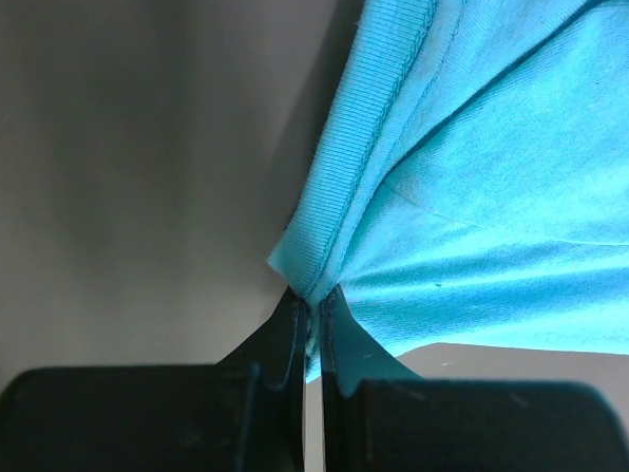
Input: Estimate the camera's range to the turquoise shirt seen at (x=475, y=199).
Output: 0.121m
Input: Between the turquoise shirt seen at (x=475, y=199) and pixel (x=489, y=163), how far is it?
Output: 0.011m
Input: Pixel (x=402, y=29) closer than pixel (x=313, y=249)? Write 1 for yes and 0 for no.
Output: 1
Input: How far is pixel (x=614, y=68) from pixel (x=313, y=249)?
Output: 0.091m
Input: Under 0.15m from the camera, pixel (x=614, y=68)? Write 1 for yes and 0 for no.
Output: 1
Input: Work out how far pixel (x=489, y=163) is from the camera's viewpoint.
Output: 0.115m
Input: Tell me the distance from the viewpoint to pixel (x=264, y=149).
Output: 0.113m
